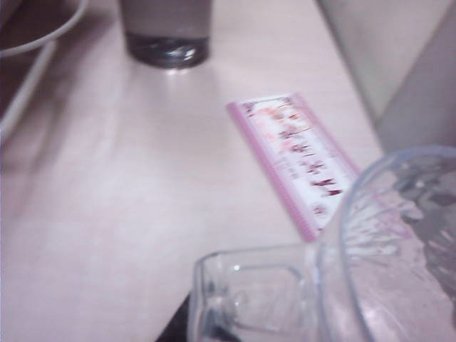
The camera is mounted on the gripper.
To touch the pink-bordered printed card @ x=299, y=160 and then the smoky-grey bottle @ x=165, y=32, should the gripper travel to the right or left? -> left
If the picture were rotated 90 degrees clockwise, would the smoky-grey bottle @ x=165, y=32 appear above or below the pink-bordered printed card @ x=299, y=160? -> above
